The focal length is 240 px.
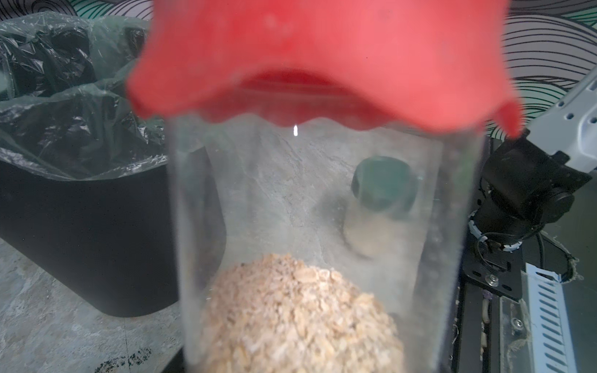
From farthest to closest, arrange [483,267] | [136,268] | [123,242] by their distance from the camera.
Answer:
[483,267] > [136,268] > [123,242]

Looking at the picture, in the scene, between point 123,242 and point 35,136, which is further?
point 123,242

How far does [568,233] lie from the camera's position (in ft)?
1.24

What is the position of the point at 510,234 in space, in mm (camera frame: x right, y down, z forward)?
(290, 61, 334)

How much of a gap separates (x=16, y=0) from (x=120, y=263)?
20.36 inches

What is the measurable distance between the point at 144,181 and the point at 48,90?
0.19 metres

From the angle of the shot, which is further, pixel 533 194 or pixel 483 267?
pixel 483 267

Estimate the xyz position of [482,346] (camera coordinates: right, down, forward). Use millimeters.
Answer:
(212, 173, 282)

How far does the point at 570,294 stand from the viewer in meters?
0.32

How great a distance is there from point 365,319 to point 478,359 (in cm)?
31.0

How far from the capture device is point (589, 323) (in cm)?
29.5

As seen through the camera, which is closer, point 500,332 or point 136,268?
point 136,268

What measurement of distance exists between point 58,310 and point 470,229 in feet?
1.87

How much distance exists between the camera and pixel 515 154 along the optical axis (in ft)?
0.94

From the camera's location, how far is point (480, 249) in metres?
0.35

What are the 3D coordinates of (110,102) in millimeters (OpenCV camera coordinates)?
(-116, -49, 151)

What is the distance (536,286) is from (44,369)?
59.3 centimetres

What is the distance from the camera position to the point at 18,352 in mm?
273

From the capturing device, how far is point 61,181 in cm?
15.7

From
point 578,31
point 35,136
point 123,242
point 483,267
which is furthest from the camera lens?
point 578,31

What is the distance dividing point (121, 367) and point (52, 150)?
240 millimetres

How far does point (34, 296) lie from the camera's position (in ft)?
1.03

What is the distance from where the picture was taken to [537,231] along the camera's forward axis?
324mm
